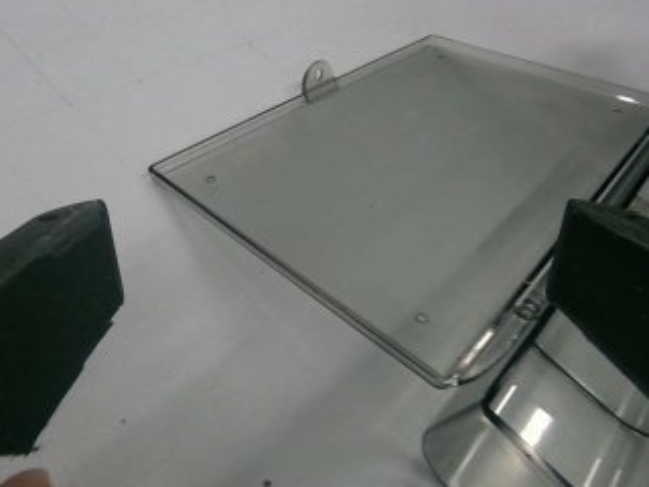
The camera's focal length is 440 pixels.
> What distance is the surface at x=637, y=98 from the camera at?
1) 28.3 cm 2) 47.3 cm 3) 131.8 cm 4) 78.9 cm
1
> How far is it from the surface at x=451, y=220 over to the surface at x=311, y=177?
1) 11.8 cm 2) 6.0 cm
2
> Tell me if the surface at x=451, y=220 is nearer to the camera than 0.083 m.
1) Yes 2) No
2
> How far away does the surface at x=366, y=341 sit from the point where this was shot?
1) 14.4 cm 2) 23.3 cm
1
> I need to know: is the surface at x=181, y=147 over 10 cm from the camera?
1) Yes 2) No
1
